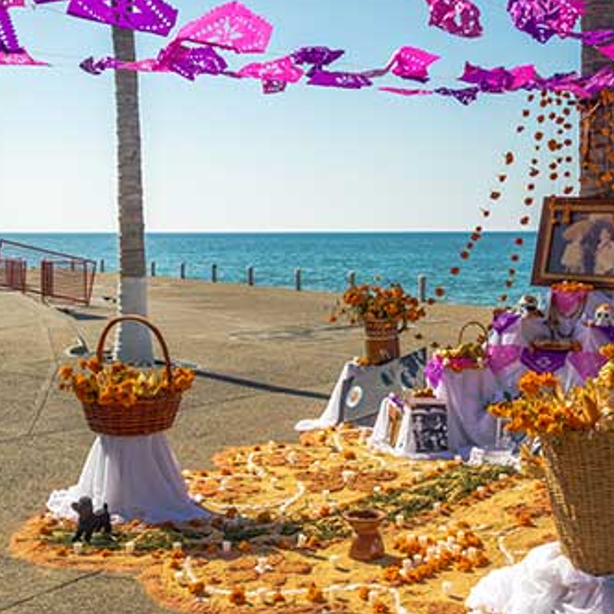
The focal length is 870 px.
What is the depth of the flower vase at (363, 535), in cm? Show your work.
Edge pixels: (365, 509), (365, 562)
Actual size ≈ 32.7 cm
Size in the image = 562 − 509 = 53 px
Depth = focal length × actual size ÷ size in the image = 870 × 32.7 ÷ 53 = 536.8 cm
